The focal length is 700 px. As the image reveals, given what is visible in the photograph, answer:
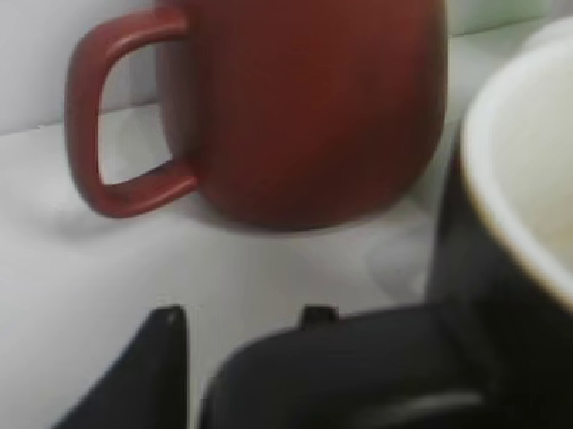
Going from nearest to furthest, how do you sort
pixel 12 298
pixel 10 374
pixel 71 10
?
pixel 10 374 → pixel 12 298 → pixel 71 10

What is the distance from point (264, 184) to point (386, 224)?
0.038 metres

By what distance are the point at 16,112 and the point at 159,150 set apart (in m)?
0.066

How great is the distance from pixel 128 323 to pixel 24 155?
10.7 cm

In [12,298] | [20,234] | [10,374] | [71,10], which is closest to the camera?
[10,374]

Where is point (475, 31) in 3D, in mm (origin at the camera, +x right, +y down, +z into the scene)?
(86, -84, 325)

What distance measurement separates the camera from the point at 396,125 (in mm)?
190

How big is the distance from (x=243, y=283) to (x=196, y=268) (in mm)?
15

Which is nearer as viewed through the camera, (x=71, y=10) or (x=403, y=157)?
(x=403, y=157)

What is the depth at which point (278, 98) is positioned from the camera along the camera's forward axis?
178 millimetres

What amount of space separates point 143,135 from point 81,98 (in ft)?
0.298

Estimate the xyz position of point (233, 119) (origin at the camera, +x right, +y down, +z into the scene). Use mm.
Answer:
(-14, -25, 185)

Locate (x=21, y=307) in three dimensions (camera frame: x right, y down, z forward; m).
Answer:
(-0.071, 0.025, 0.185)

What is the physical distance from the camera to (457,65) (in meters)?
0.296

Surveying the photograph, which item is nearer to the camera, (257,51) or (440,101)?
(257,51)

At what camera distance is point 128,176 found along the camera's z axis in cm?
23.7

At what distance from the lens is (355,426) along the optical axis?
69 mm

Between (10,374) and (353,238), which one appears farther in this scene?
(353,238)

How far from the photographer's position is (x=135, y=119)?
27.2 centimetres

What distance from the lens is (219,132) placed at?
19.0 cm

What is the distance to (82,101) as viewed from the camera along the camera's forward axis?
0.169 m

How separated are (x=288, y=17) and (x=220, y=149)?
0.142 feet

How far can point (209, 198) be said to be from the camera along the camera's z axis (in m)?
0.209
